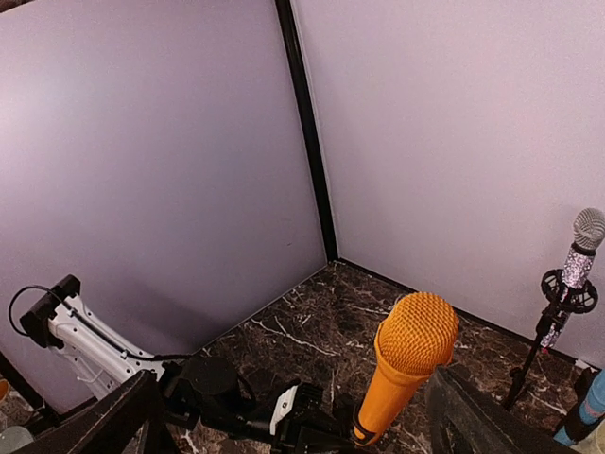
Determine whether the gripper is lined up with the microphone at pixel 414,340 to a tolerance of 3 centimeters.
No
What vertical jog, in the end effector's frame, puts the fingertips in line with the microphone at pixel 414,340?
3.7 centimeters down
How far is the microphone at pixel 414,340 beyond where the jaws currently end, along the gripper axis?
Approx. 5.7 centimeters
